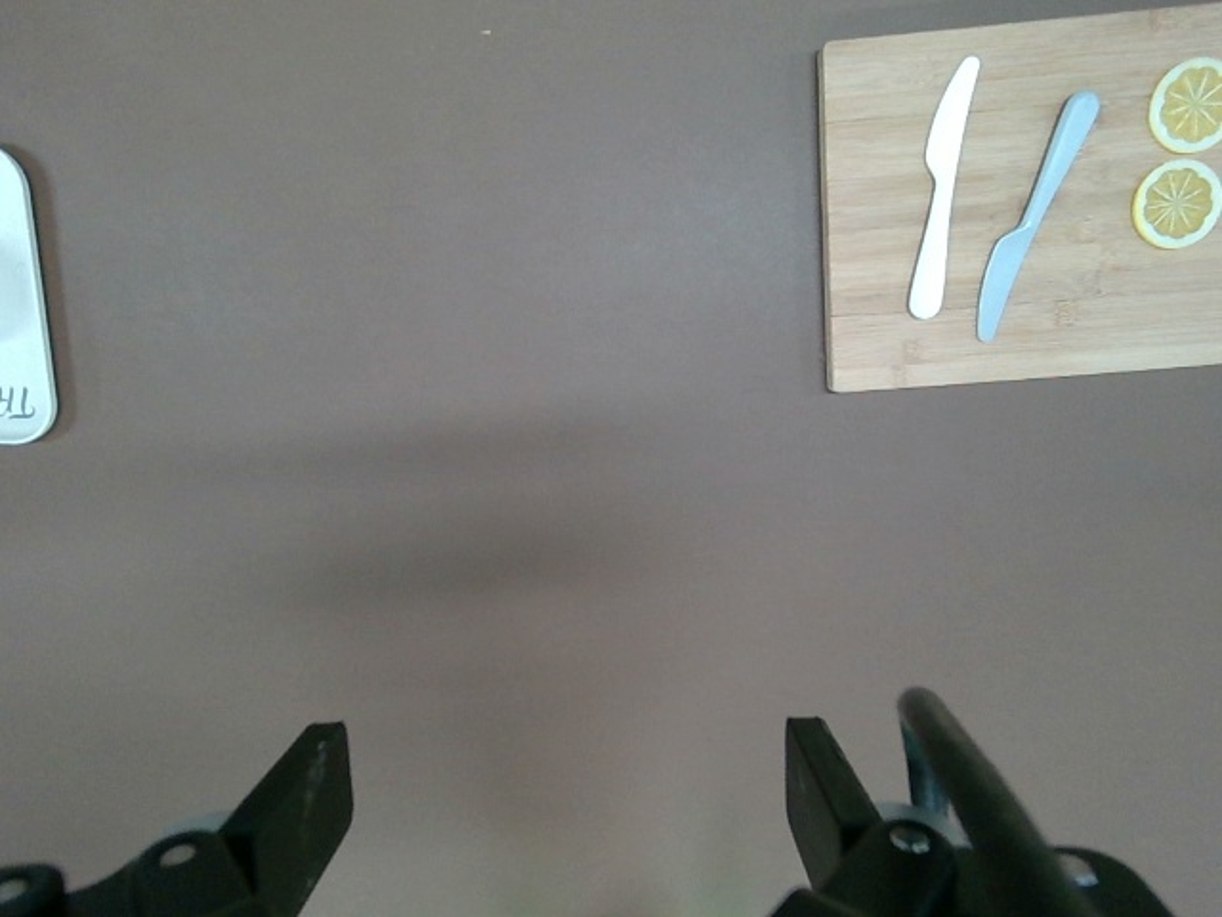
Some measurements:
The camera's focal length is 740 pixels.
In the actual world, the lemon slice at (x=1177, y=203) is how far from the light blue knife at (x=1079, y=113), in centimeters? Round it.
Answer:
9
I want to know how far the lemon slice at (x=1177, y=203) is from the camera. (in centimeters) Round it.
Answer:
51
